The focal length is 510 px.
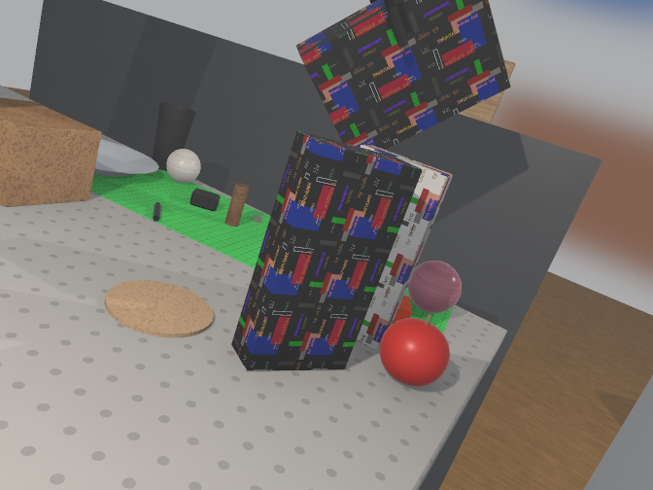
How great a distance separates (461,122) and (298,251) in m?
0.774

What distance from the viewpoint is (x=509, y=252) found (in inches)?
40.98

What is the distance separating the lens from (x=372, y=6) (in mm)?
626

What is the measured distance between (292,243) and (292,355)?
103 millimetres

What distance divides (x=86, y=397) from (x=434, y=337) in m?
0.281

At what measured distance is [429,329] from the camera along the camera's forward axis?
46.1cm

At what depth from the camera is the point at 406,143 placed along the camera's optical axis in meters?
1.109

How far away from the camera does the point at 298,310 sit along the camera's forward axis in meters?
0.406

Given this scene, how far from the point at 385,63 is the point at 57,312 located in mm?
455

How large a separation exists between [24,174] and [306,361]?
1.236 ft

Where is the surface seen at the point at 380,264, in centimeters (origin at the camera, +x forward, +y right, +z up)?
(42.8, 4.4, -1.7)

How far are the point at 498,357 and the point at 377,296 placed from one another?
0.668 meters

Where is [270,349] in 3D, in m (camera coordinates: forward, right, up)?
(0.409, -0.045, -0.084)

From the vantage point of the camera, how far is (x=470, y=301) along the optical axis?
1.087m

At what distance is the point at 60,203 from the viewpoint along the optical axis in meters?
0.605

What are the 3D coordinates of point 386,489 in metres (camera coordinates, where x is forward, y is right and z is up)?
(0.335, 0.039, -0.158)

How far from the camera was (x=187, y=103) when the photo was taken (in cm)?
136.7

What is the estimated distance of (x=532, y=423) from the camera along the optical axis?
6.450 ft
